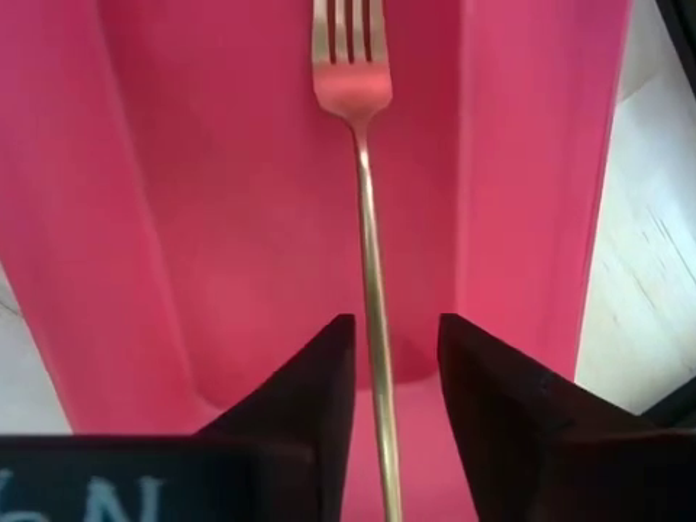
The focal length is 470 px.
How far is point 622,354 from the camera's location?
0.214m

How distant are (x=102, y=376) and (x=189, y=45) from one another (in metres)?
0.096

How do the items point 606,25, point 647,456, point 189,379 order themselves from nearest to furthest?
point 647,456
point 606,25
point 189,379

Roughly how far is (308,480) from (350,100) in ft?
0.321

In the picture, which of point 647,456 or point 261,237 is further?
point 261,237

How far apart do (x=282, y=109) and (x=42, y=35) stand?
0.064 meters

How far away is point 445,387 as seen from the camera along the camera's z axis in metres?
0.100

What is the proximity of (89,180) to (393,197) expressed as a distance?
94 mm

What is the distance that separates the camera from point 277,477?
0.121ft

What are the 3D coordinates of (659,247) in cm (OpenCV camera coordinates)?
(13.0, -0.6, 19.2)

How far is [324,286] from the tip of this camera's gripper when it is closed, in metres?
0.073

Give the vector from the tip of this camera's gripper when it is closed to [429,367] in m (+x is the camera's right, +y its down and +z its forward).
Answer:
(0.020, 0.027, 0.088)

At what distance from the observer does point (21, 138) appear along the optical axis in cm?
9.8

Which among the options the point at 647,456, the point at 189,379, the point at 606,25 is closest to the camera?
the point at 647,456

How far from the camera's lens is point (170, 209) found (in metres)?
0.159

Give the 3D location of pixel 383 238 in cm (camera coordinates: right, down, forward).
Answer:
(1.3, -0.8, 17.2)

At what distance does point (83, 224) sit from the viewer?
12.1 cm

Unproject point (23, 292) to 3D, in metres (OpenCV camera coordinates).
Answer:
(-0.063, 0.006, 0.094)

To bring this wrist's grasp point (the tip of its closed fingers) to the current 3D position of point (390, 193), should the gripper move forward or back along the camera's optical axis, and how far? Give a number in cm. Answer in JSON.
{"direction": "forward", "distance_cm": 5.7}

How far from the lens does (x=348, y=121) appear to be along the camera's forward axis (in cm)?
12.5

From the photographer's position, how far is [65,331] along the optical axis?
10.8 cm

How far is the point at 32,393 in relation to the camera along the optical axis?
0.180 metres

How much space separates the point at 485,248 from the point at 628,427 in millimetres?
120

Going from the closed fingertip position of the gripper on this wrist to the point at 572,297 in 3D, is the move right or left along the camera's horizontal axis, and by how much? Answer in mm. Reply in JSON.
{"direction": "right", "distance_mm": 43}

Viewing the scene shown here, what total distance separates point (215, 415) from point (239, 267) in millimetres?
67

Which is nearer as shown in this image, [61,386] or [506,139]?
[61,386]

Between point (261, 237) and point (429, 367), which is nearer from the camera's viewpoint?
point (261, 237)
